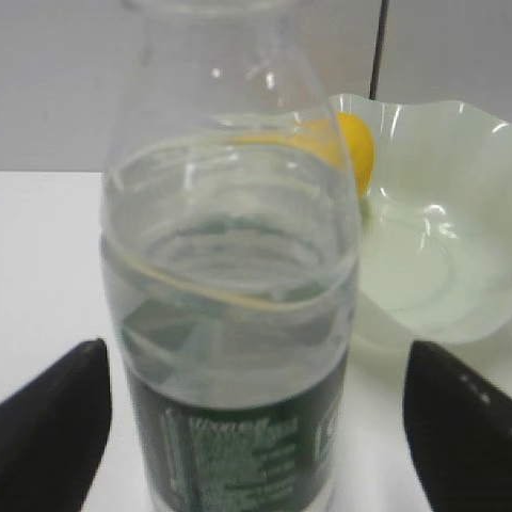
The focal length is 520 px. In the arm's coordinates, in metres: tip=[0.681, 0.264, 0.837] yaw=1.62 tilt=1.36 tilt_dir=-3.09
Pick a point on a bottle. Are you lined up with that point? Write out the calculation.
Bottle: at (229, 210)
Going straight down, the gripper lands at: (253, 375)
Error right in the image ≈ -0.010 m
Error up in the image ≈ 0.163 m
Image right, in the arm's axes = (cos(yaw), sin(yaw)) = (cos(1.62), sin(1.62)) = (-0.049, 0.999)
Image up, in the arm's axes = (-sin(yaw), cos(yaw)) = (-0.999, -0.049)
Move = error right × image right + error up × image up = -0.010 × (-0.049, 0.999) + 0.163 × (-0.999, -0.049) = (-0.162, -0.018) m
Goal = tip + move = (0.681, 0.264) + (-0.162, -0.018) = (0.519, 0.246) m
Distance to move = √((-0.162)² + (-0.018)²) = 0.163 m
Lined up (within 0.02 m)? 0.163 ≥ 0.02, so no
